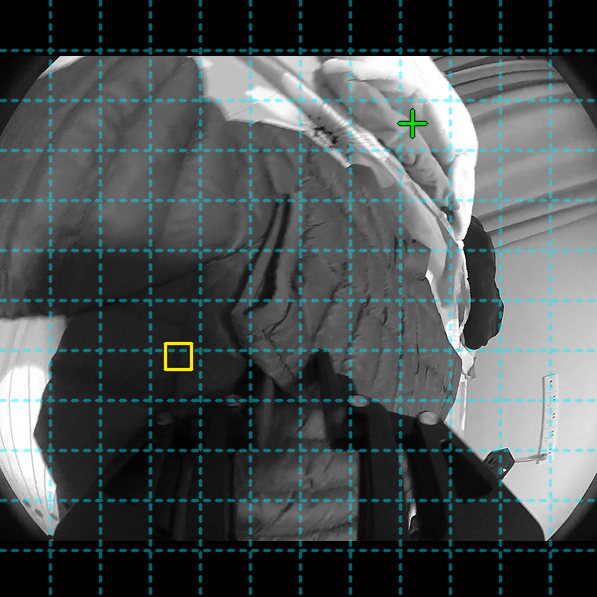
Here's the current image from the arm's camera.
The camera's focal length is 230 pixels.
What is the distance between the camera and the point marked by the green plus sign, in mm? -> 230 millimetres
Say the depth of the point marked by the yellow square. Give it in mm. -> 84 millimetres
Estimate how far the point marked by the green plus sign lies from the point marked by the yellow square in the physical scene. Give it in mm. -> 386 millimetres
